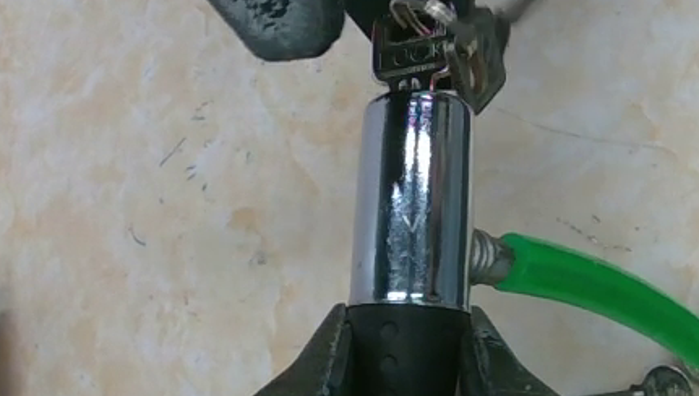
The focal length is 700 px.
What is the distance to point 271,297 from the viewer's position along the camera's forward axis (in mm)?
352

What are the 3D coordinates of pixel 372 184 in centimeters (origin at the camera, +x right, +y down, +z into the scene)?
(0.4, -0.2, 12.6)

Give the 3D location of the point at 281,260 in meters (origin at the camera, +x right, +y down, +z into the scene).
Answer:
(-0.033, 0.032, 0.354)

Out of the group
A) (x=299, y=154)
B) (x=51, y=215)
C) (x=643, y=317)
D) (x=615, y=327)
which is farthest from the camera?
(x=51, y=215)

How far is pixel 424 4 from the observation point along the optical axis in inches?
5.30

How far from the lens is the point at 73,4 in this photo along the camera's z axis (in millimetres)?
532

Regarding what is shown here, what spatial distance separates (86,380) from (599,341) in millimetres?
305

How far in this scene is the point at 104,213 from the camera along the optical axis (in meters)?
0.450

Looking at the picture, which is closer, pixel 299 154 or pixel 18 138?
pixel 299 154

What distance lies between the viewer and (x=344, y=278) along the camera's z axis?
328 millimetres

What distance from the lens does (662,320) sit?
0.159m

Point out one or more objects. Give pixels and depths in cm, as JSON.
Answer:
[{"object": "chrome cylinder", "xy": [411, 195], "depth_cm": 12.1}, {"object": "key", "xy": [435, 41], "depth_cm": 13.5}]

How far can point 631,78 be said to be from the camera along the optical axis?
0.883 ft

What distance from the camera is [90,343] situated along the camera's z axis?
428 mm

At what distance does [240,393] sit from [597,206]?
0.195m

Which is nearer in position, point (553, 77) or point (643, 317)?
point (643, 317)

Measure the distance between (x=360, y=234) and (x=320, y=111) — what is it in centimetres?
24.3

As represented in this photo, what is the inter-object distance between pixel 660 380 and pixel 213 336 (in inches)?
8.84
